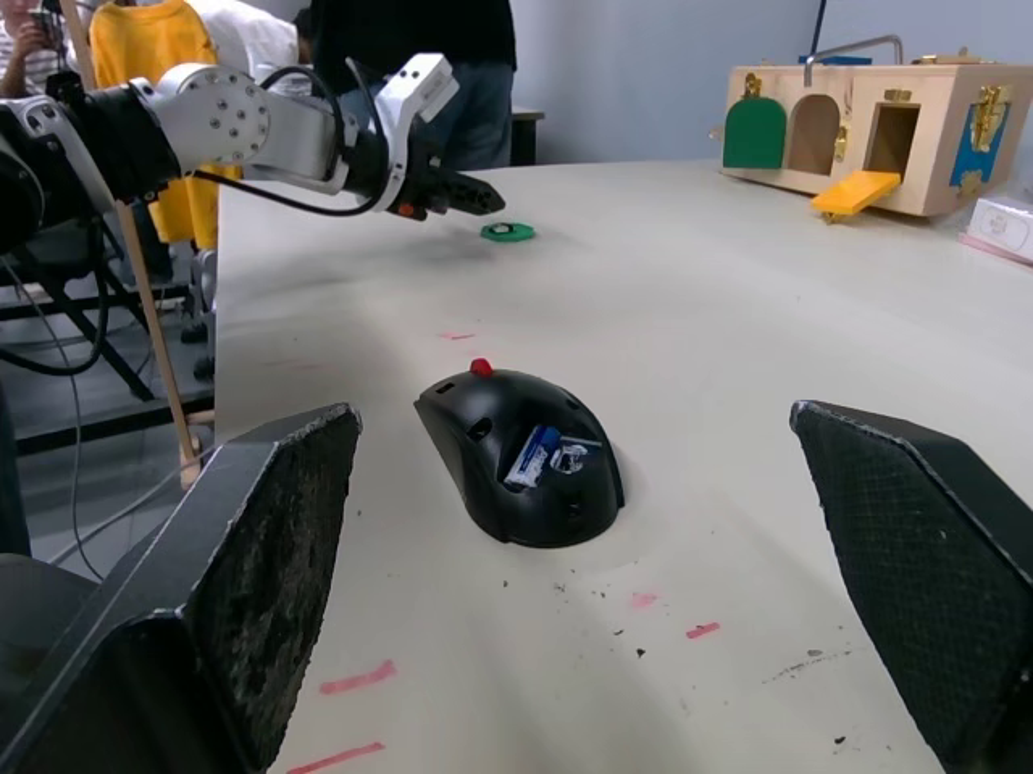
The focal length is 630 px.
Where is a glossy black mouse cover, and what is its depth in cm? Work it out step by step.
Location: (489, 420)
Edges: (459, 487), (595, 419)
Apparent span = sqrt((595 - 459)^2 + (487 - 419)^2) = 152 px
Physical span: about 5.9 cm
Depth = focal length * physical span / apparent span = 630 * 5.9 / 152 = 24.5 cm
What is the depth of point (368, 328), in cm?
38.6
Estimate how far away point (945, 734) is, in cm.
6.9
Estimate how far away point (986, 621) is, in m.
0.062
